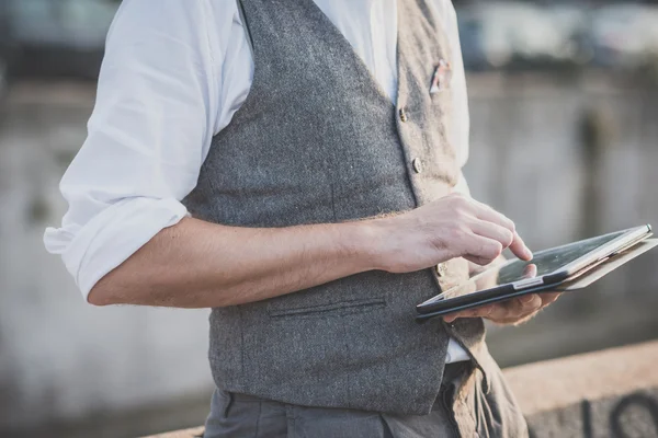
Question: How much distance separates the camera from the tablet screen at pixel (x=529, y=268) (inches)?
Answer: Close to 43.0 inches.

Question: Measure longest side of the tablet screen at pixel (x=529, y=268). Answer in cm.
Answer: About 19.0 centimetres, I think.

